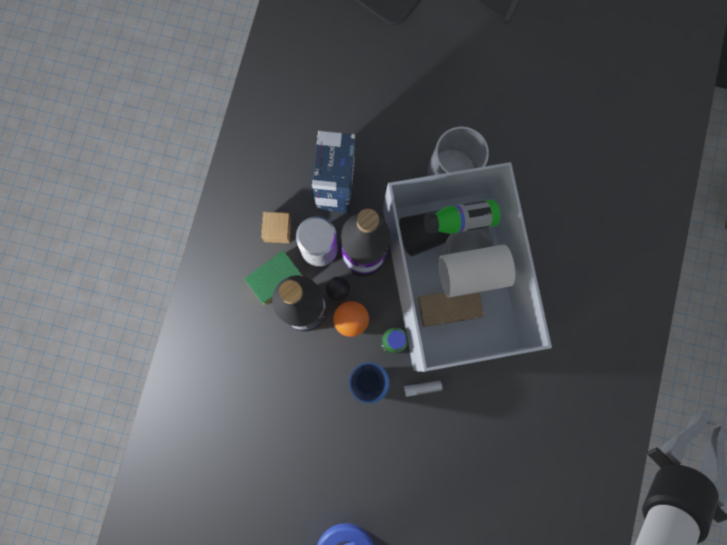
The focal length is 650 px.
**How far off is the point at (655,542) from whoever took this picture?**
The distance between the lens and the point at (655,542) is 657 millimetres.

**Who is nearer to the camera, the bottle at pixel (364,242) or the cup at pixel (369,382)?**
Of the bottle at pixel (364,242) and the cup at pixel (369,382), the shallower in depth is the bottle.

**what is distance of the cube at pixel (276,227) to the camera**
The camera's distance to the cube at pixel (276,227) comes out to 1144 millimetres.

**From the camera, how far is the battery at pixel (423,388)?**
The battery at pixel (423,388) is at a depth of 1136 millimetres.

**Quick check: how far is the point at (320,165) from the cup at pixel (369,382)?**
The segment joining the point at (320,165) and the cup at pixel (369,382) has a length of 390 millimetres.

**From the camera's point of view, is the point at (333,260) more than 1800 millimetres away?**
no

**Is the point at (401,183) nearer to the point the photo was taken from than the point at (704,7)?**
yes

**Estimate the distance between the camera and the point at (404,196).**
Along the camera's viewing axis, the point at (404,196) is 1120 millimetres out.

